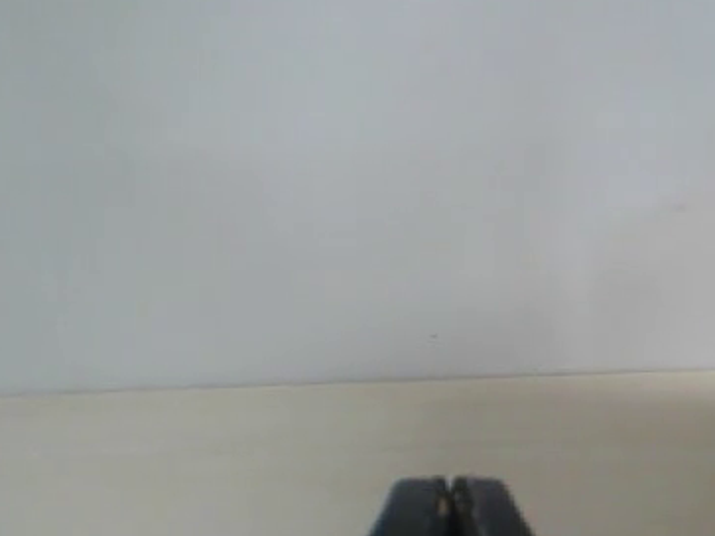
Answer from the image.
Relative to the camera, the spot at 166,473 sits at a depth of 0.613 m.
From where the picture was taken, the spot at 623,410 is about 0.634 m away.
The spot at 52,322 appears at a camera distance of 0.723 m.
